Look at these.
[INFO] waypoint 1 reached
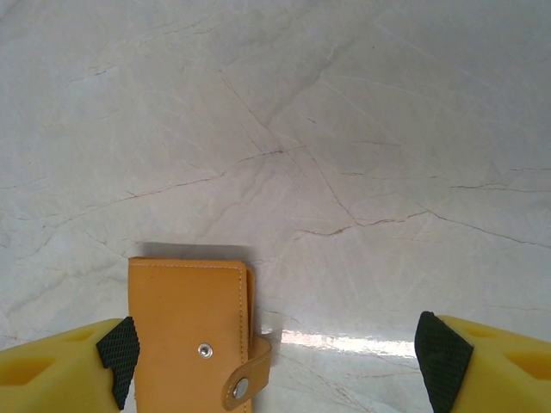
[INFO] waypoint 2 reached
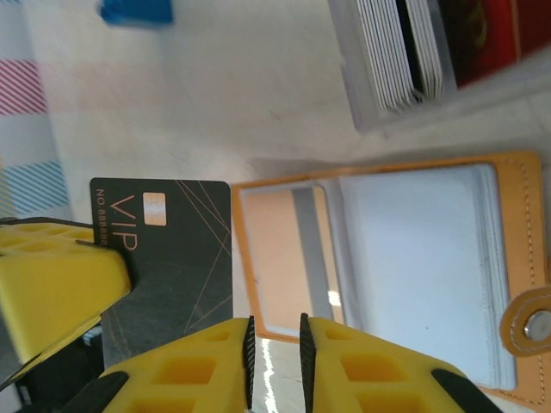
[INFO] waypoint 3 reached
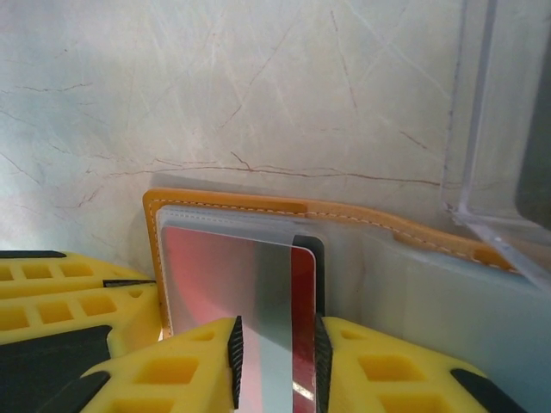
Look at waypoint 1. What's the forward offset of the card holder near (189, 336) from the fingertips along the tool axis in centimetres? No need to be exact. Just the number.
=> 7
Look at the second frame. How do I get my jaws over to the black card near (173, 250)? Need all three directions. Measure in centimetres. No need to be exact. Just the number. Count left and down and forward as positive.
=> [4, -1, 3]
